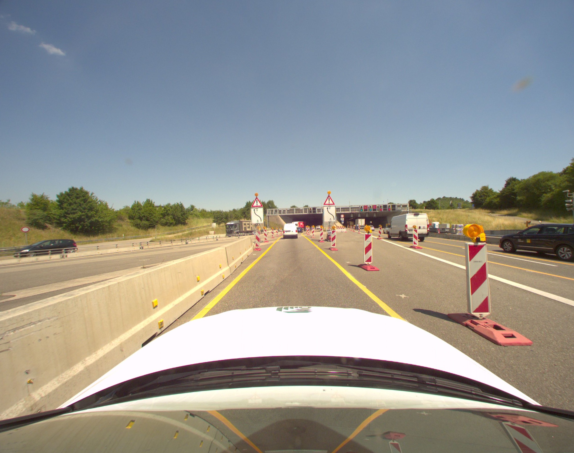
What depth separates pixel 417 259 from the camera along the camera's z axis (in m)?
9.80

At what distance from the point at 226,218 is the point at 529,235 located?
226ft

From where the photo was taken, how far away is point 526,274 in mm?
6702

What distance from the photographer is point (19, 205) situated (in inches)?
1498

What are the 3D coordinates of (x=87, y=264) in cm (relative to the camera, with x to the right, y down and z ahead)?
(-1056, 204, 1115)

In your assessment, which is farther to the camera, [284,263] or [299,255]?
[299,255]

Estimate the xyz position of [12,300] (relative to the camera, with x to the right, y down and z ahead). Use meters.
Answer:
(-6.14, 1.64, 4.73)

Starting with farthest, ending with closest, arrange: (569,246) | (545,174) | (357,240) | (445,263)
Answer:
(545,174) > (357,240) > (569,246) > (445,263)

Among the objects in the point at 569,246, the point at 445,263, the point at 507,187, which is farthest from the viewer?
the point at 507,187

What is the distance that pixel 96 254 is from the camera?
18928 millimetres

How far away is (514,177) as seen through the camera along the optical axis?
7057cm

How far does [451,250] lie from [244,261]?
40.8 ft

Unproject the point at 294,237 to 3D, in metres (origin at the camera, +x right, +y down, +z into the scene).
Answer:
(0.45, 1.40, 25.51)

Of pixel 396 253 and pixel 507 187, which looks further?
pixel 507 187

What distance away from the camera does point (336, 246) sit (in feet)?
53.6

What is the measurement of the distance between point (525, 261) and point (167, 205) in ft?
260

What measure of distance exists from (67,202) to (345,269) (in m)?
56.2

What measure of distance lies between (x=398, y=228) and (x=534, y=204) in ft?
192

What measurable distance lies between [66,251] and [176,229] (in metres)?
54.2

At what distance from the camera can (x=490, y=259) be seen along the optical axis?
9.60 m

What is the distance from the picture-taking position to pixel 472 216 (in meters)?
51.8

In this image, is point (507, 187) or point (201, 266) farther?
point (507, 187)

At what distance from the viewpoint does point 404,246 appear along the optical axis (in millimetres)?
15630
